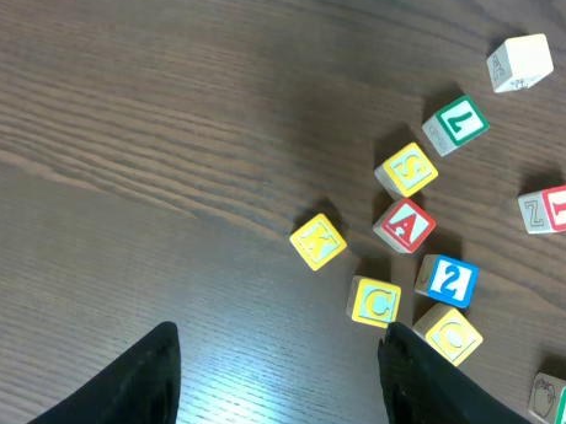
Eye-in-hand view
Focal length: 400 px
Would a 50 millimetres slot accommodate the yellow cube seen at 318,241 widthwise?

Yes

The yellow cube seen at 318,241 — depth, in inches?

11.1 inches.

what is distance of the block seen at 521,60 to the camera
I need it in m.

The block seen at 521,60 sits about 0.291 metres away.

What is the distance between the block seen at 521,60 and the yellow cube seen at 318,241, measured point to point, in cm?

Roughly 20.0 centimetres.

